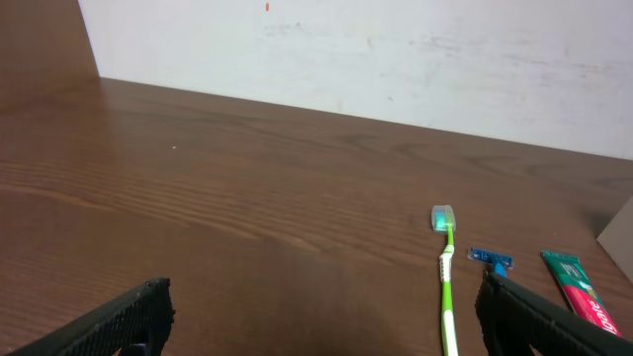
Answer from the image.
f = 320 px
<question>Hand placement for shoving the toothpaste tube toward the gripper: right or left side of it, from the camera's view?</question>
<answer>right</answer>
<question>Annotating this image, I draw a line starting at the toothpaste tube and ending at the gripper. Does it head right or left?</question>
<answer>left</answer>
